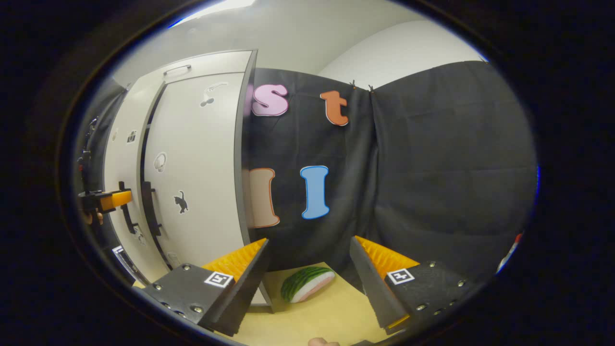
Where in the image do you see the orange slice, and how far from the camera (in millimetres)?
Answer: Not in frame.
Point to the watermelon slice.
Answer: (306,283)
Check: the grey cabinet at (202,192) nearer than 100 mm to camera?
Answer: No.
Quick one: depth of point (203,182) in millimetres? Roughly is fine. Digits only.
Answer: 282
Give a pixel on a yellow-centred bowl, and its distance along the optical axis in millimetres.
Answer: Not in the image.
